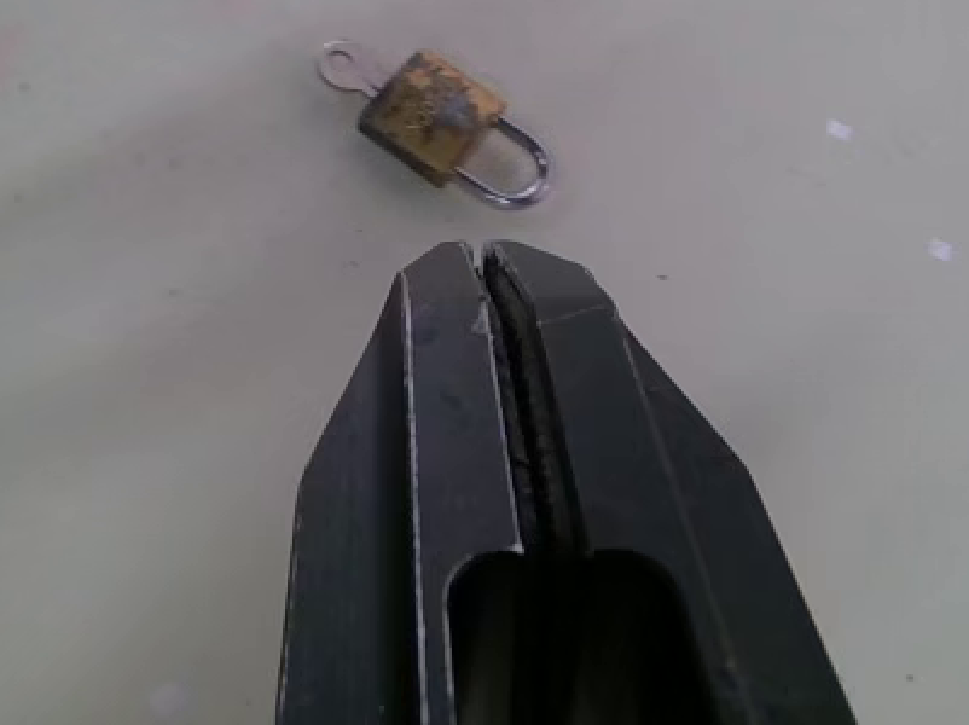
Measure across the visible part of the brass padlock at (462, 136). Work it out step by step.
Real size ≈ 5.7 cm
Edges: (327, 47), (545, 191)
Apparent size = sqrt((545 - 327)^2 + (191 - 47)^2) = 261 px
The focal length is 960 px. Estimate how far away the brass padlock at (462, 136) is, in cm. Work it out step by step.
Depth = focal length * real size / apparent size = 960 * 5.7 / 261 = 21.0 cm
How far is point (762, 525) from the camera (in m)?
0.063
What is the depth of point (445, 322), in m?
0.076
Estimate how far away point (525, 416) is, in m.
0.070
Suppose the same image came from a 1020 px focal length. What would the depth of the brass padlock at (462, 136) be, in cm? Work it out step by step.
Depth = focal length * real size / apparent size = 1020 * 5.7 / 261 = 22.3 cm
